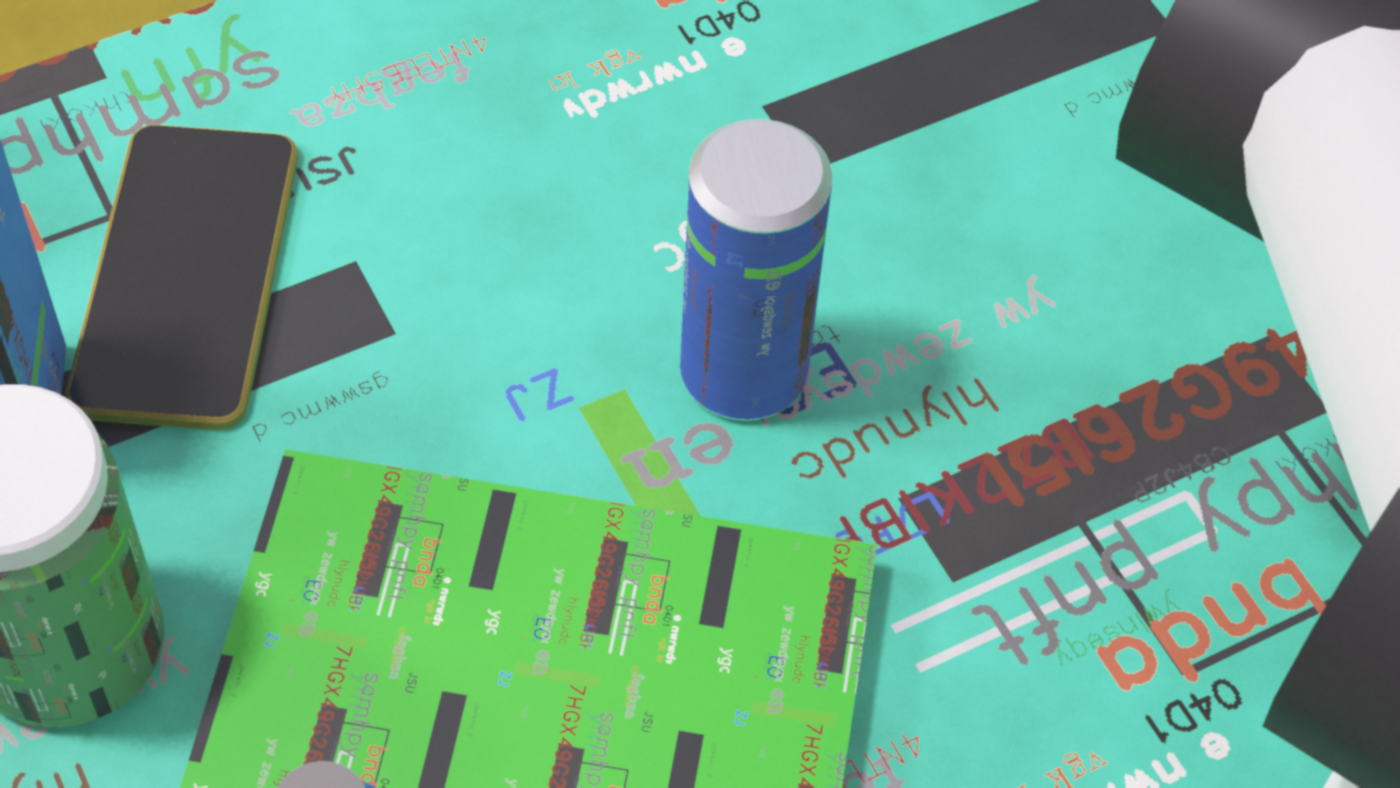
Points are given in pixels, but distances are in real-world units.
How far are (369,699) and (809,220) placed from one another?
0.786 ft

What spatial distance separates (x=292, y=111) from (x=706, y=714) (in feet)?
1.150

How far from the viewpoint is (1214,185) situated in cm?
76.0

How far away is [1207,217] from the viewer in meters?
1.063

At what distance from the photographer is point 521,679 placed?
90.9cm

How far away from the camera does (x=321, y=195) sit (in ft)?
3.454

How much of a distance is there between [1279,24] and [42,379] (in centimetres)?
49.7

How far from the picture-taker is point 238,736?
35.12 inches

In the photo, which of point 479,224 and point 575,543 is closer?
point 575,543

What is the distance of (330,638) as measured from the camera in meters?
0.915

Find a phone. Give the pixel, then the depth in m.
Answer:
(184, 278), 1.016 m

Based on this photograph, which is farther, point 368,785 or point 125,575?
point 125,575

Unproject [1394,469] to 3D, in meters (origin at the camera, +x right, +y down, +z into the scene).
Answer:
(0.158, 0.017, 0.555)

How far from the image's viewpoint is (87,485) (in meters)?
0.817

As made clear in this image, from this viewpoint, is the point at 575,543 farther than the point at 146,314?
No

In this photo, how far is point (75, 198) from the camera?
1.047m

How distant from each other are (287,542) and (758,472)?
0.189 m

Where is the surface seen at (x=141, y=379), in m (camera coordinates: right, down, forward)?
(-0.226, -0.006, 0.987)
